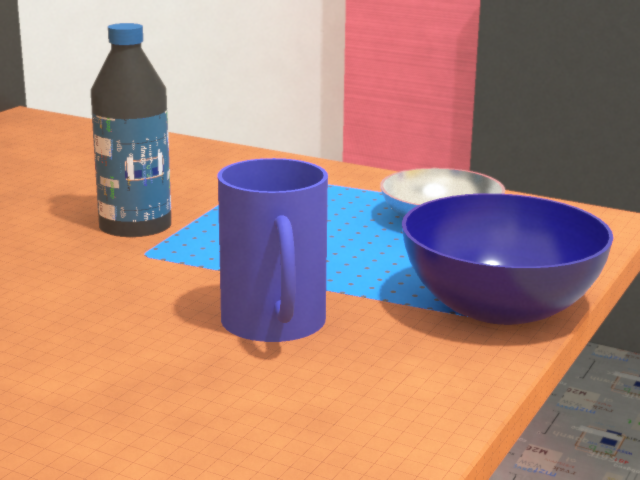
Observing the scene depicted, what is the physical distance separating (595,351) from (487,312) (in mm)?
1761

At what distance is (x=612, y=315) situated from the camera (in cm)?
249.4

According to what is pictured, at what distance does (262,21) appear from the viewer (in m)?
3.238

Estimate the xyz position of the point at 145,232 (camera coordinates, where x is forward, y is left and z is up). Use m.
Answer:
(1.012, 0.155, 0.007)

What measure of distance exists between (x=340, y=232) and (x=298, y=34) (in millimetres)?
2336

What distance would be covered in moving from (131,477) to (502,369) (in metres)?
0.273

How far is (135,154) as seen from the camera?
38.70 inches

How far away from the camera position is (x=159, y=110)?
38.77 inches

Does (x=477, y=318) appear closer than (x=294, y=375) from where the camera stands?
No

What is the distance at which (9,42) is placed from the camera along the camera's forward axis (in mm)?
1387

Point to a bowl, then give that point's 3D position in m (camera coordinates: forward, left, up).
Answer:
(505, 243), at (0.931, -0.152, -0.003)

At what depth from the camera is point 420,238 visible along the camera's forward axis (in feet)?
2.955

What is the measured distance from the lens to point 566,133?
2.411m

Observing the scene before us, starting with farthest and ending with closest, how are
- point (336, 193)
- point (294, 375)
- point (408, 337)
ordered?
1. point (336, 193)
2. point (408, 337)
3. point (294, 375)

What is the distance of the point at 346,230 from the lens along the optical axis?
40.60 inches

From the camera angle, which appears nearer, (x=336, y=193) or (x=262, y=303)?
(x=262, y=303)

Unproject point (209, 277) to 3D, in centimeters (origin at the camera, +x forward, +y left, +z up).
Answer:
(92.9, 9.0, -3.1)

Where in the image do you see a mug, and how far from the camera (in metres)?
(273, 248), 0.795 metres

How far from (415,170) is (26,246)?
1.217 feet
